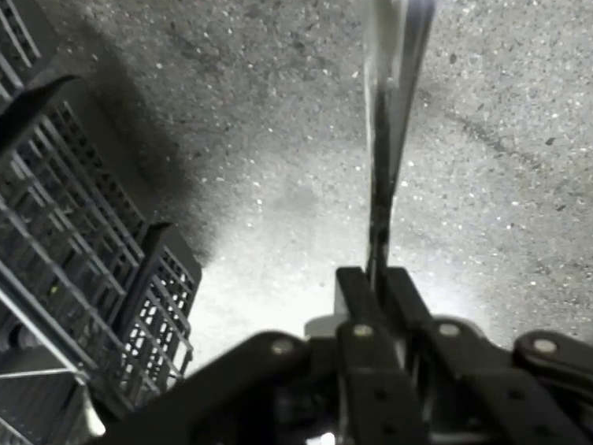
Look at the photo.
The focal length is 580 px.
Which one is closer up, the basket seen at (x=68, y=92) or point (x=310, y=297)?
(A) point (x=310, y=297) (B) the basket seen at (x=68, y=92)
B
